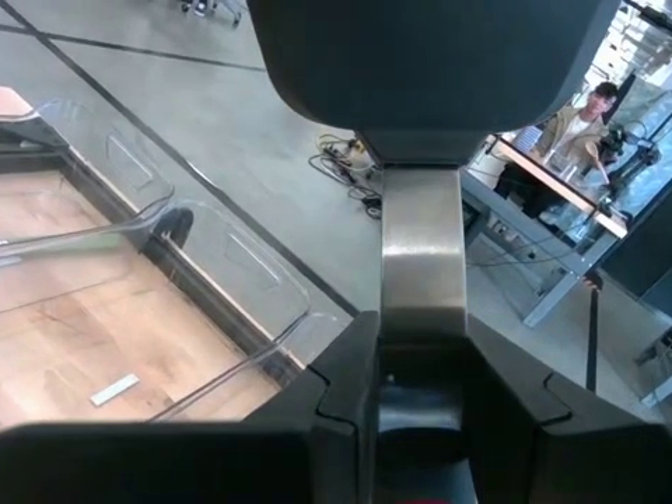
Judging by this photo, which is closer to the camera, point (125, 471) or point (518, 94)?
point (125, 471)

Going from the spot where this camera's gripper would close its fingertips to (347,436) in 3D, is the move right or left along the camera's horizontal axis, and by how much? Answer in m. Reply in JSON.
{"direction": "left", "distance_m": 0.018}

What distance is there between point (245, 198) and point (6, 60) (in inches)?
51.70

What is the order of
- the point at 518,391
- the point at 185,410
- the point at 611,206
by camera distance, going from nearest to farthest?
the point at 518,391 < the point at 185,410 < the point at 611,206

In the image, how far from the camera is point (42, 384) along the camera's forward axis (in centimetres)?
36.4

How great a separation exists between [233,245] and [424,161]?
1.322 feet

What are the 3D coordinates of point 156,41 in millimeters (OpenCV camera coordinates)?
(-1351, -1593, 3556)

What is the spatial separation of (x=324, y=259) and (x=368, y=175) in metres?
1.41

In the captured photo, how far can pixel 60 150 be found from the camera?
55.9 cm

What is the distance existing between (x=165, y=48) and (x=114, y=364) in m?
3.71

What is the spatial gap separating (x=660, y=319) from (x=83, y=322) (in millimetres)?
5215

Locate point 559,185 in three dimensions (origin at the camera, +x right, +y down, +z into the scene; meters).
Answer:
(1.319, -0.393, 2.591)

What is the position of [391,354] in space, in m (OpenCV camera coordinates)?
(0.011, 0.020, 0.089)

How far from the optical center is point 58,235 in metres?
0.48

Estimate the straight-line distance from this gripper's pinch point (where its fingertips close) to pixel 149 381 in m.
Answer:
0.36

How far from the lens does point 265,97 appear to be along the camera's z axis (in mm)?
3884

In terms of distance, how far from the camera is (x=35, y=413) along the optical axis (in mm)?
346

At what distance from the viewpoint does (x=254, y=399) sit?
17.38 inches

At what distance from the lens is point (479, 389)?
0.256 ft

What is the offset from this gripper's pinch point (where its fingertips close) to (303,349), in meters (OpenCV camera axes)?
(-0.051, 0.078, 0.351)

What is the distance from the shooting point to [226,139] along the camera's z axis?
294.9cm

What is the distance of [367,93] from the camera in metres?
0.08

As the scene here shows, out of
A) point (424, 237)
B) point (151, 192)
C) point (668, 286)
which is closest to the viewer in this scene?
point (424, 237)

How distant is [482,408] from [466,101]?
0.183 ft

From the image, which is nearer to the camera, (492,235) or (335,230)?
(335,230)

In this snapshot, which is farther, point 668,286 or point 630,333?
point 668,286

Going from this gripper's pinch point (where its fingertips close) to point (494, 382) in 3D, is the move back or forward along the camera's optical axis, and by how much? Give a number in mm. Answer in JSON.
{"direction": "back", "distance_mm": 37}
